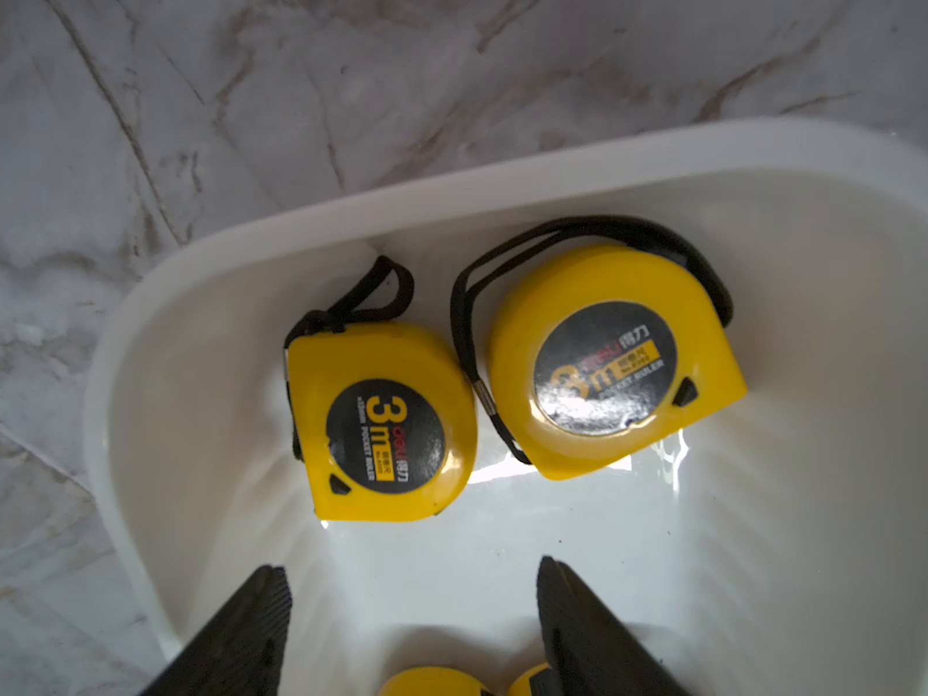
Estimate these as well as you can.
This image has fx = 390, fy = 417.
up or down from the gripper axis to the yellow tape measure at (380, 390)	up
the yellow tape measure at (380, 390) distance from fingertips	1.8 inches
